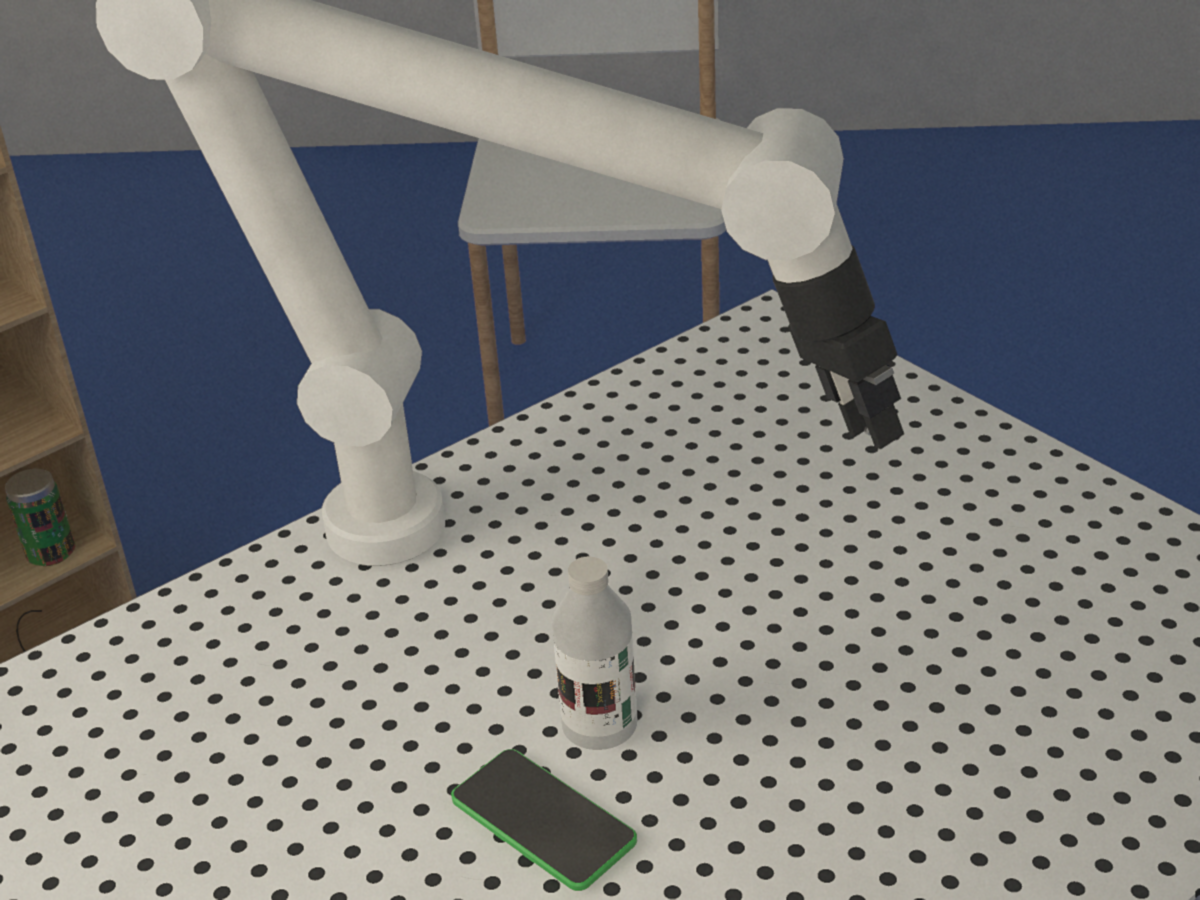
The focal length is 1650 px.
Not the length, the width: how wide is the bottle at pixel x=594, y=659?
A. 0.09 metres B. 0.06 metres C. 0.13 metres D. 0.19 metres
B
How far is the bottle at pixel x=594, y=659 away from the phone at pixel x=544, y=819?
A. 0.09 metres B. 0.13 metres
B
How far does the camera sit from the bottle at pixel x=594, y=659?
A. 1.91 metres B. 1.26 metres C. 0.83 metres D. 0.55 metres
B
